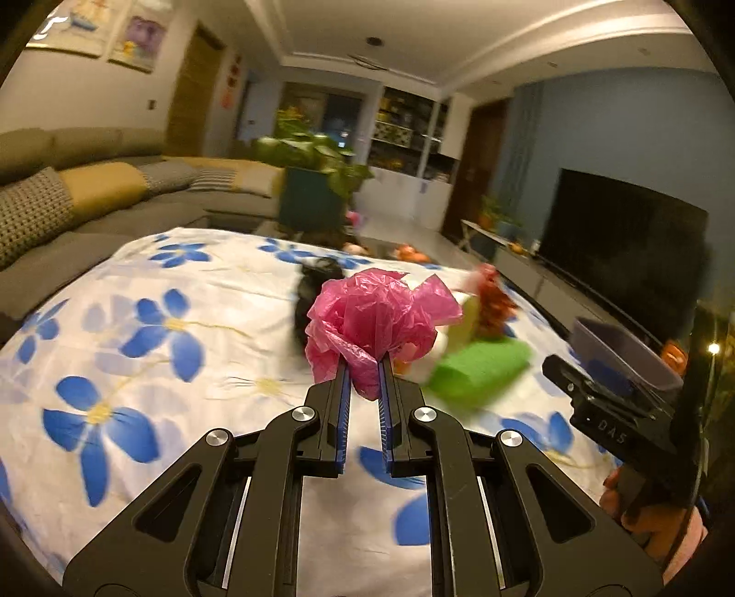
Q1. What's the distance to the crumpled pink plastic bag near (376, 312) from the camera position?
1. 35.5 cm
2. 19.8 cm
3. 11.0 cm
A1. 3

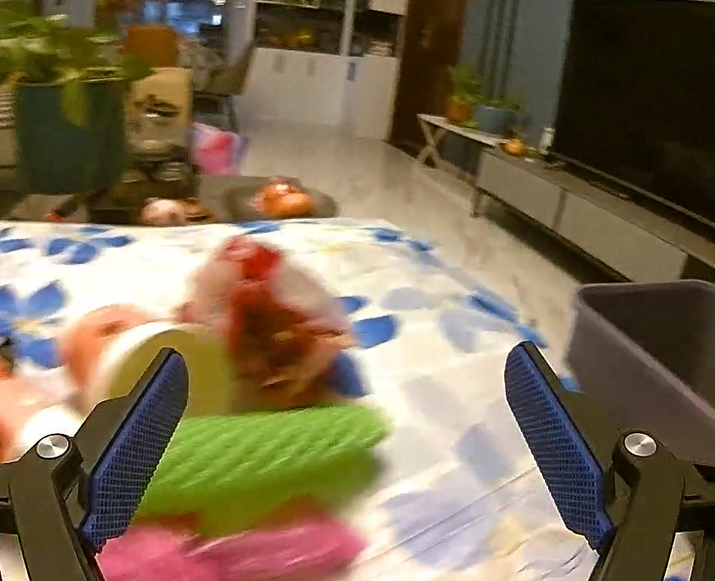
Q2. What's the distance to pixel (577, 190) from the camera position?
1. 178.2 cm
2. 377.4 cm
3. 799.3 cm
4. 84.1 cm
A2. 1

